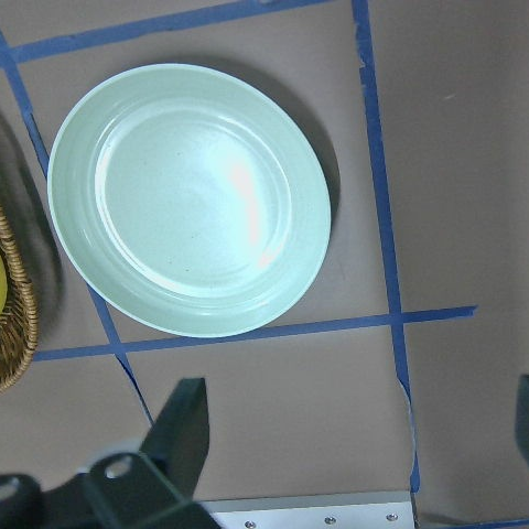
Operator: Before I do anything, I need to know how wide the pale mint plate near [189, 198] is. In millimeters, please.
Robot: 195 millimeters
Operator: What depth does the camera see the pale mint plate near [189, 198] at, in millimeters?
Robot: 371 millimeters
